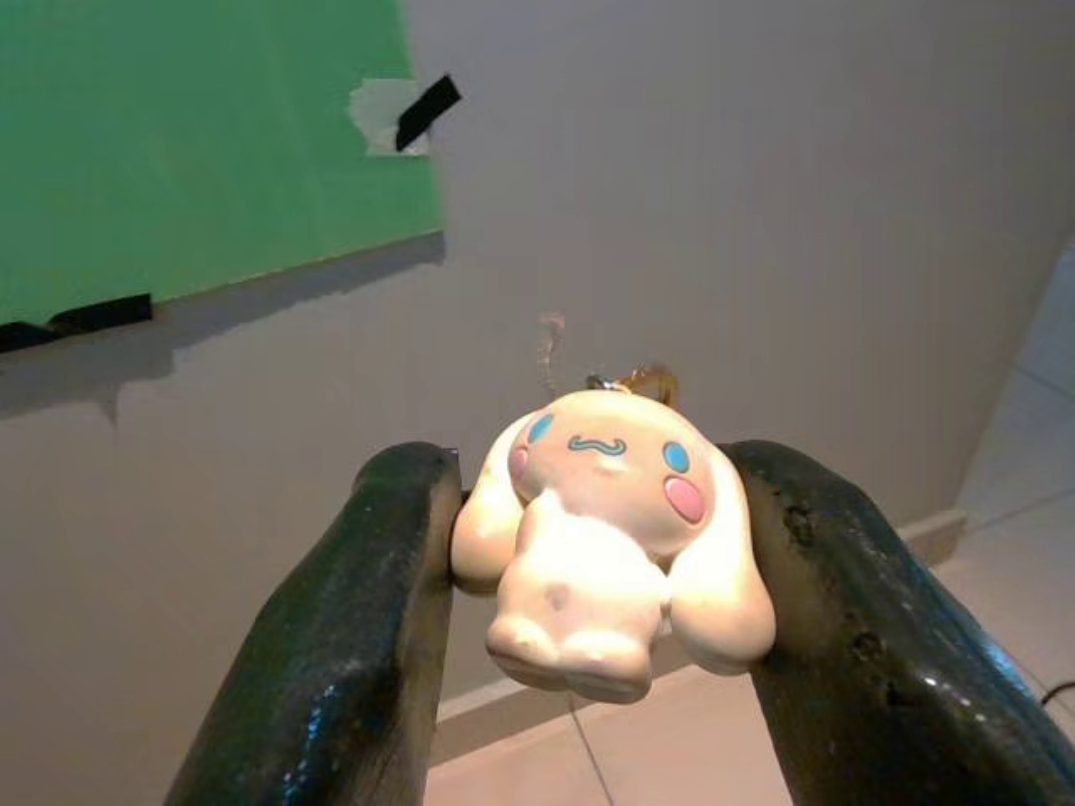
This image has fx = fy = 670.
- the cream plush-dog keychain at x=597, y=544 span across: 4 cm.
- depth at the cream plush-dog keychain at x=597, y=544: 8 cm.
